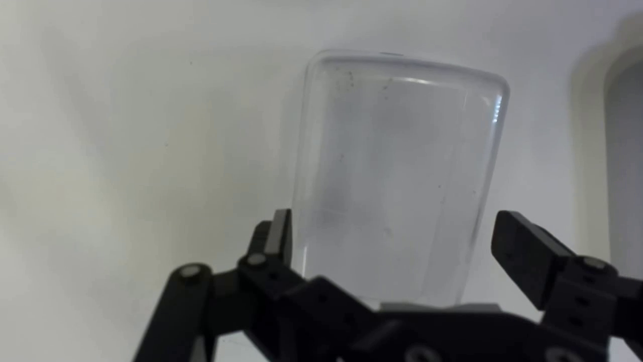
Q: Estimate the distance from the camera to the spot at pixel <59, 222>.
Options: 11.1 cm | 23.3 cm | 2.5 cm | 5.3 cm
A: 23.3 cm
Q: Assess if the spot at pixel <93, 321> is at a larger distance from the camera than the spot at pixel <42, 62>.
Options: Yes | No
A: Yes
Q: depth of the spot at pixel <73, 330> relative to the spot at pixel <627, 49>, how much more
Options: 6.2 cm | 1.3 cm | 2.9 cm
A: 6.2 cm
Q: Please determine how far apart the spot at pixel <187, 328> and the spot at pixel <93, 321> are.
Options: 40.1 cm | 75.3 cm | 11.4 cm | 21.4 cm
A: 21.4 cm
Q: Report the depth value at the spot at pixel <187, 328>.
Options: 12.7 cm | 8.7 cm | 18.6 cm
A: 8.7 cm
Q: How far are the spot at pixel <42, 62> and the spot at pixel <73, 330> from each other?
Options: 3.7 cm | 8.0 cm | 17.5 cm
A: 17.5 cm
